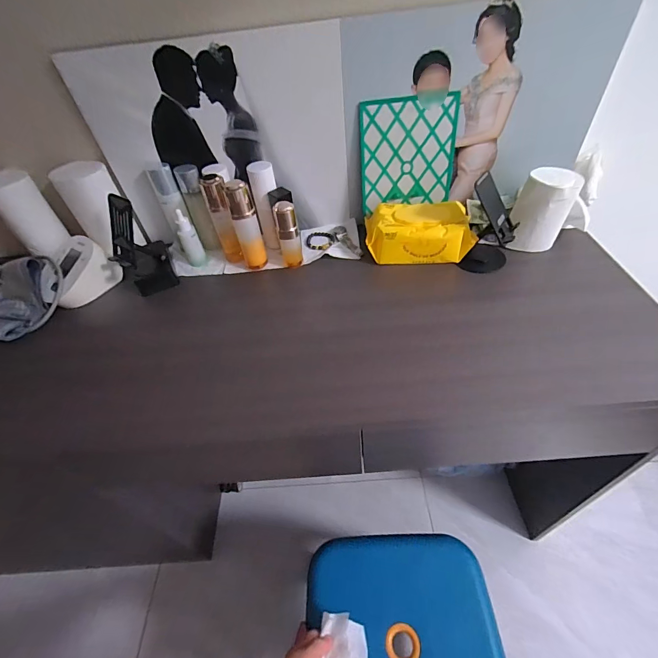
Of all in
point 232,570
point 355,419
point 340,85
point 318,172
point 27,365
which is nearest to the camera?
point 355,419

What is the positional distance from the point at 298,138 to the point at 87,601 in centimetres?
134.2

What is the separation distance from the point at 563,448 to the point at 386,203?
514mm

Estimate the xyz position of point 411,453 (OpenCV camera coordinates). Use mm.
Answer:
(124, 186, 527)

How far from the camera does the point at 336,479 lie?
1.116 metres

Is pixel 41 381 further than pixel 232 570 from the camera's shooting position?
No

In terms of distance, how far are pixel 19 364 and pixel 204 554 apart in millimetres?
711

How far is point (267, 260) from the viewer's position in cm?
69.6

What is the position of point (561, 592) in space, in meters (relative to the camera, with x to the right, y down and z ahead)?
(0.612, 0.695, 0.930)

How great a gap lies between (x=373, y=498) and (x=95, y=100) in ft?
3.830

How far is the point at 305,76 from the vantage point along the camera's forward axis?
0.580 metres

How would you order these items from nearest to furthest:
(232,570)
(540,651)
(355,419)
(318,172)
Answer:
(355,419)
(318,172)
(540,651)
(232,570)

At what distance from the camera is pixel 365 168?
0.666m

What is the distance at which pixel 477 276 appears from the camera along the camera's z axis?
25.11 inches

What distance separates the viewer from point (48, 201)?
2.264 feet

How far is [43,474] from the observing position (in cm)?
85.2

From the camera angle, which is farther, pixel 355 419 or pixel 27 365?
pixel 27 365

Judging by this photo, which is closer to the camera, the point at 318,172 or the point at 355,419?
the point at 355,419

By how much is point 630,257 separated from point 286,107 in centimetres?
133.0

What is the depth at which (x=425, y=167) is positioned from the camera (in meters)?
0.665

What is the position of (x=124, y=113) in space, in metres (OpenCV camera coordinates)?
(-0.346, -0.366, 0.599)

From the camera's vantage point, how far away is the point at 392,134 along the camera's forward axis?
632 mm

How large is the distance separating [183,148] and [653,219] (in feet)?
4.814
